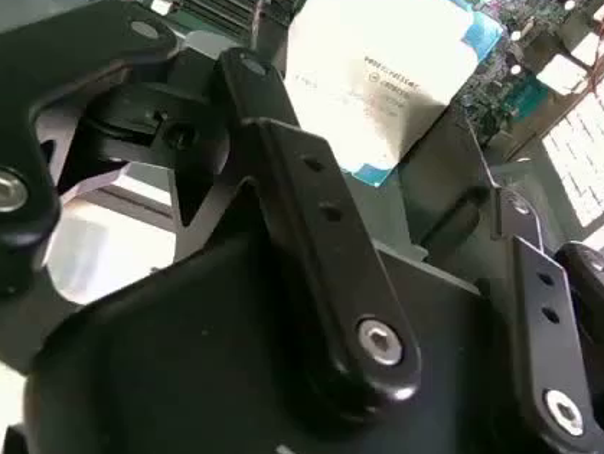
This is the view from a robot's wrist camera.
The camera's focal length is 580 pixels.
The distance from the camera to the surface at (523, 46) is 34 centimeters.
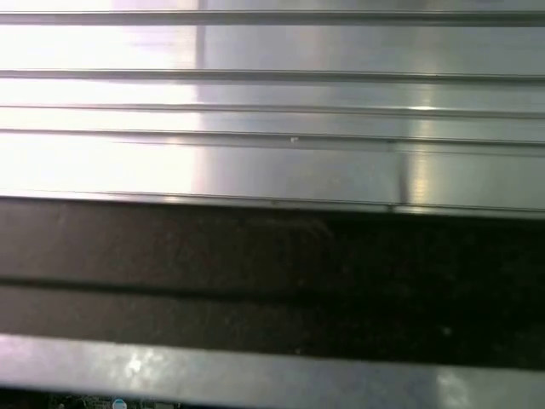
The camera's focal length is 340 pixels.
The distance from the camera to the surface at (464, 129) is 20 centimeters.
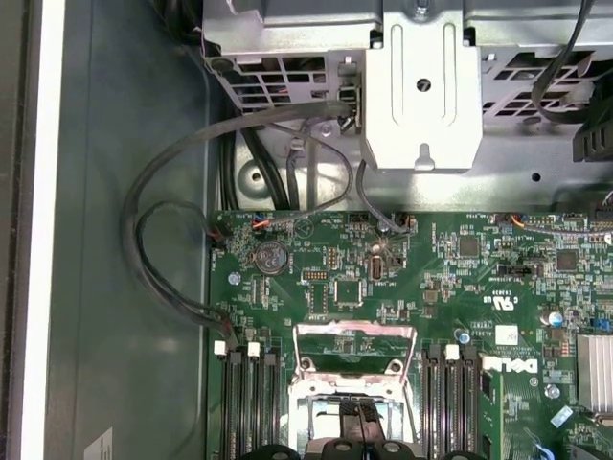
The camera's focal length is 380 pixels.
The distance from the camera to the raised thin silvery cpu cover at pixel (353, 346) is 24 centimeters.
